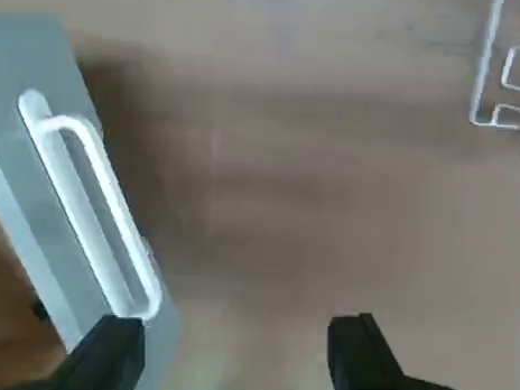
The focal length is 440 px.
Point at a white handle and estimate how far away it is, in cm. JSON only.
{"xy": [45, 126], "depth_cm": 28.4}
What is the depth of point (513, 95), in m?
0.520
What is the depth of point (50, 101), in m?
0.315
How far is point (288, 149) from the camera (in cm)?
55.9
